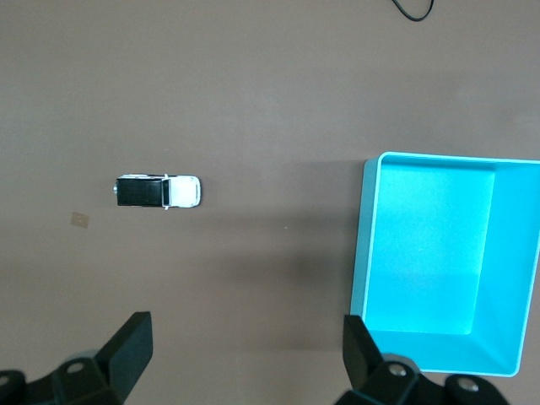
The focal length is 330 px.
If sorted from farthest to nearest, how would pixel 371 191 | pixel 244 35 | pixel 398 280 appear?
1. pixel 398 280
2. pixel 244 35
3. pixel 371 191

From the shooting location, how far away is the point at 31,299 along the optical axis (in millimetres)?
567

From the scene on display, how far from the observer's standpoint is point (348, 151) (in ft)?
1.767

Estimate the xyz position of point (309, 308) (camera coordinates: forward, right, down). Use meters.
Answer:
(0.570, 0.065, 0.183)

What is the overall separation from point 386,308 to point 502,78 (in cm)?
42.6

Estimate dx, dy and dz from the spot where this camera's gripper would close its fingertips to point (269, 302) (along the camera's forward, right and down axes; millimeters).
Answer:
(405, 6, 112)

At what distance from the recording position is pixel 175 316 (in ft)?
1.875

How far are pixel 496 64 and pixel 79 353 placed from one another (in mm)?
865

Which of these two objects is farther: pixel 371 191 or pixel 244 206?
pixel 244 206

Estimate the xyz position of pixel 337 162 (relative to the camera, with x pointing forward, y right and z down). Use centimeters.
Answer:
(54.1, 10.9, -6.9)

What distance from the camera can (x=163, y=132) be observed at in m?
0.535

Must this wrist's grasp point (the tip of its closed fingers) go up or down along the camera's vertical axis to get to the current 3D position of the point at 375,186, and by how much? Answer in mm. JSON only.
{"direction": "up", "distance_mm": 83}

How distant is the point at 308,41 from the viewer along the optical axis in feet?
1.699

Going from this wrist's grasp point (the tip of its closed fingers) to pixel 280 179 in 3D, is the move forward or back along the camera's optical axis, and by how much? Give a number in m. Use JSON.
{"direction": "forward", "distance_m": 0.380}

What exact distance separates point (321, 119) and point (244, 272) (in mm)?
288

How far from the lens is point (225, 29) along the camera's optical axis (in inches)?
20.29

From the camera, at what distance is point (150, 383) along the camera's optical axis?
0.587 metres

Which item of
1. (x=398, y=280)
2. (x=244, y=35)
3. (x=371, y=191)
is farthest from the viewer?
(x=398, y=280)

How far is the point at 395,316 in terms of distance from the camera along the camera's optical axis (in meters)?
0.572

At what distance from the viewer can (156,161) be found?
1.774ft

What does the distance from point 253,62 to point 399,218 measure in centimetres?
35.4

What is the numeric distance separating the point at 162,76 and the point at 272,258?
350 millimetres

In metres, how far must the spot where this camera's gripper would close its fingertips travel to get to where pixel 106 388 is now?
0.078

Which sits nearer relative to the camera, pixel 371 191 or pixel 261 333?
pixel 371 191

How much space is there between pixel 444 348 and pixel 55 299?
26.31 inches

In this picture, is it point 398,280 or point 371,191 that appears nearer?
point 371,191

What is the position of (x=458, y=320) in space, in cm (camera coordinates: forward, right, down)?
(57.3, 33.0, 20.6)
